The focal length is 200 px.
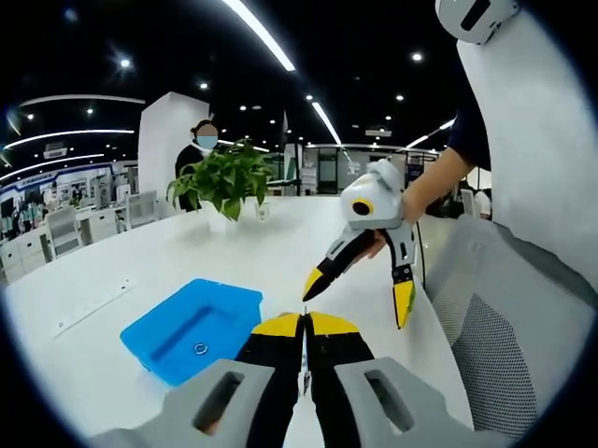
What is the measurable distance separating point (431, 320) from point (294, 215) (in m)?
0.834

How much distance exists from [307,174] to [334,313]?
18.146ft

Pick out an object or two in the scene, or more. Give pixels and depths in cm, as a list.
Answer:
- potted plant [224, 177]: 55.7 cm
- container [158, 335]: 17.2 cm

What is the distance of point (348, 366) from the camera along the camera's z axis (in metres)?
0.053

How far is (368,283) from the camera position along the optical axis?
0.356 m

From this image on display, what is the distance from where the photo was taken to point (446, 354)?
0.156m

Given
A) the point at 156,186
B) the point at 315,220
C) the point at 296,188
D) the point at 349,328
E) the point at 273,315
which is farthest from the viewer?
the point at 156,186

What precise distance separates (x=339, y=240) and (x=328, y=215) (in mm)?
721

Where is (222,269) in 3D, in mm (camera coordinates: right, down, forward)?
(-182, 101, 414)

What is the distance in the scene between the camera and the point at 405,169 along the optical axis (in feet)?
16.909

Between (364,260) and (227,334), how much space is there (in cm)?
34.6

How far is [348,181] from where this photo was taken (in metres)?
5.432

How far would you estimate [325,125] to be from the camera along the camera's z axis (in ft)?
16.574

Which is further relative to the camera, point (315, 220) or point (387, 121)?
point (387, 121)

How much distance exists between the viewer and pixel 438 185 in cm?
25.5

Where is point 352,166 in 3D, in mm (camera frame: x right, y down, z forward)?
(1406, -1655, 5324)

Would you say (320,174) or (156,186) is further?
(320,174)

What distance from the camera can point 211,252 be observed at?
1.679 ft
